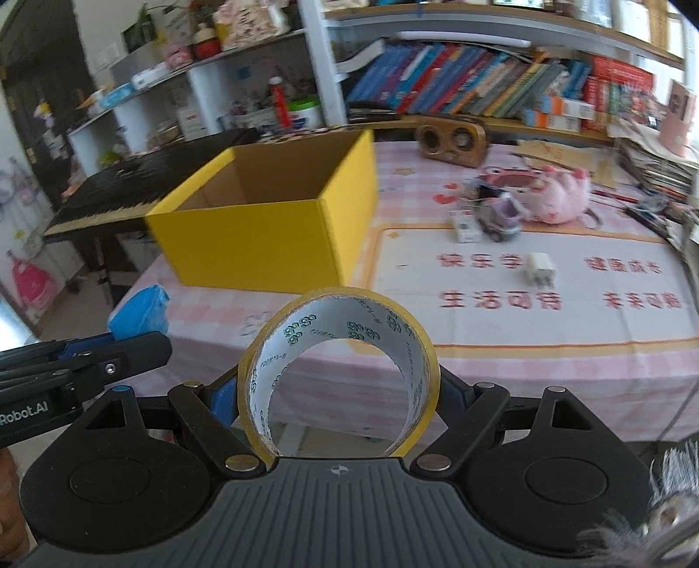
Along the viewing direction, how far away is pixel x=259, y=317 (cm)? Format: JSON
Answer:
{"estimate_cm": 35.1}
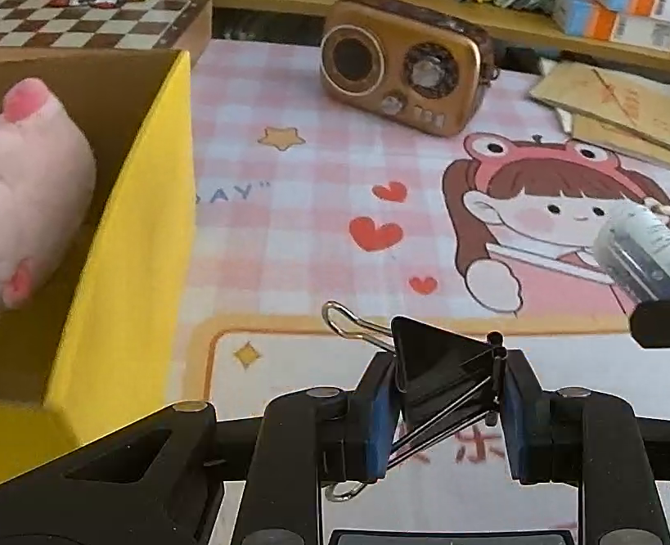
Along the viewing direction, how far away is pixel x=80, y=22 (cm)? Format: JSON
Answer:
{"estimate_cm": 49.0}
